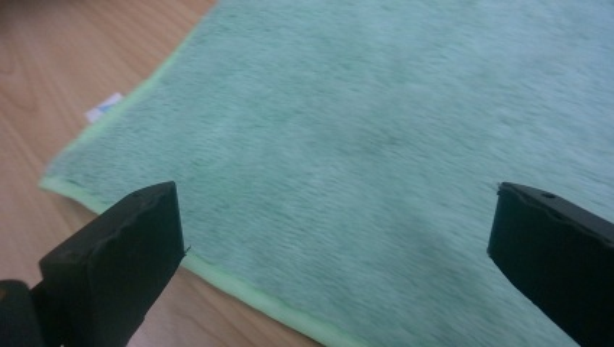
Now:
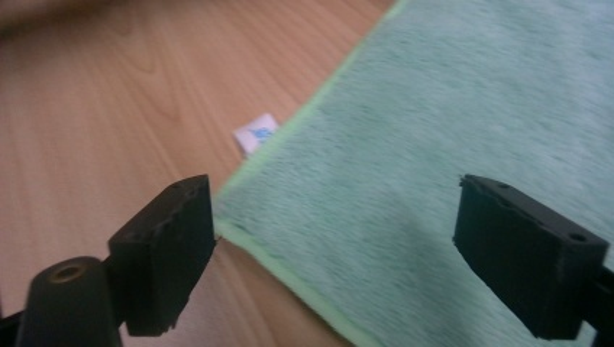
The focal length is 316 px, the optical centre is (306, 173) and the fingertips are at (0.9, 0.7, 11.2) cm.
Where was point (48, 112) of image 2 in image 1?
out of view
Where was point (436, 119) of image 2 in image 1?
[257, 74]
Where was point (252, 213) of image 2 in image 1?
[86, 170]
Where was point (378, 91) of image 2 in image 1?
[210, 59]
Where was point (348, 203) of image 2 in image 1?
[178, 151]
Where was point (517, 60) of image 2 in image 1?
[327, 18]
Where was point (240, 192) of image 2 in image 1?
[75, 154]
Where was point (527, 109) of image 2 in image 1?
[332, 55]
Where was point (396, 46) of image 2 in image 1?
[225, 20]
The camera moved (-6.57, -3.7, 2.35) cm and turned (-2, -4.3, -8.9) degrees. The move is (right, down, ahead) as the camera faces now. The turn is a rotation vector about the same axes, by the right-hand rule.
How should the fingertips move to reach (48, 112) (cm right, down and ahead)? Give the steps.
Same point in image 1: out of view, so can't triangulate
Depth by eye ≈ 17.2 cm
Right of the camera ≈ -14.2 cm
Down from the camera ≈ -3.4 cm
From the fingertips = (right, down, depth) - fingertips = (-14.2, -3.4, 17.2) - (0.9, 0.7, 11.2) = (-15.1, -4.1, 6.0) cm
Between the fingers? no
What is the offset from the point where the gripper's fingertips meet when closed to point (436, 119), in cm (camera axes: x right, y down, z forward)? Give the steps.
Same point in image 1: (257, 74)
Lens distortion: small
Corrected for the turn = (257, 74) rotated by (2, 4.3, 8.9) degrees = (297, 58)
Parallax in x = 297 - 436 = -139 px
Pixels from centre = 297 - 306 = -9 px
Depth = (focal length * move right - pixels from centre * move ahead) / parallax = (316 * (-6.57) - (-9) * 2.35) / (-139) = (-2076.12 - (-21.15)) / (-139) = -2054.97 / (-139) = 14.8 cm
Right of the camera = (x - centre x) * depth / focal length = (436 - 306) * 14.8 / 316 = 6.1 cm
Down from the camera = (y - centre y) * depth / focal length = (119 - 173) * 14.8 / 316 = -2.5 cm
From the fingertips = (right, down, depth) - fingertips = (6.1, -2.5, 14.8) - (0.9, 0.7, 11.2) = (5.2, -3.2, 3.6) cm
Between the fingers? no
